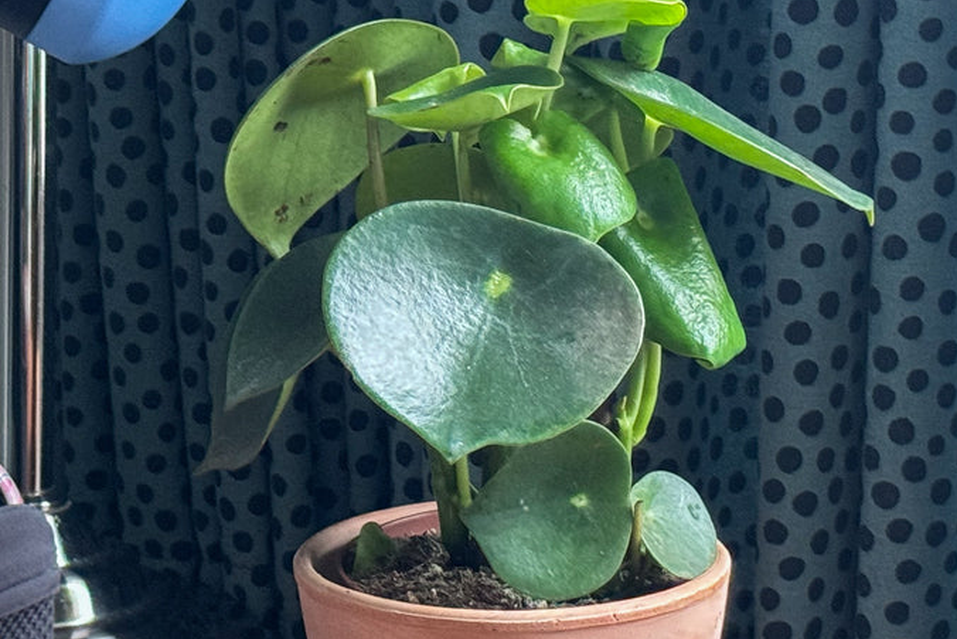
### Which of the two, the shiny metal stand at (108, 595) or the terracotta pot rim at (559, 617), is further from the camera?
The shiny metal stand

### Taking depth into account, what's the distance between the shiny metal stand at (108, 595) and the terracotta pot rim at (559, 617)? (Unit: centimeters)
~33.1 cm

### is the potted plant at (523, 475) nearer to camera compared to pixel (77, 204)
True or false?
True

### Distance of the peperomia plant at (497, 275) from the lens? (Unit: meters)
~0.649 m

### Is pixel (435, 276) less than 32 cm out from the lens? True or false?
False

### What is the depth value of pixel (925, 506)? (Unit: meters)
~0.934 m

